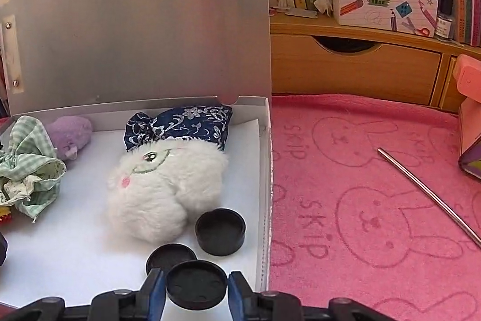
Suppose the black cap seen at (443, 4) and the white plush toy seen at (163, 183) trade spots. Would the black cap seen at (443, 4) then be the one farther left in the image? yes
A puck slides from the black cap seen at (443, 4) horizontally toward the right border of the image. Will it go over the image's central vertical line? no
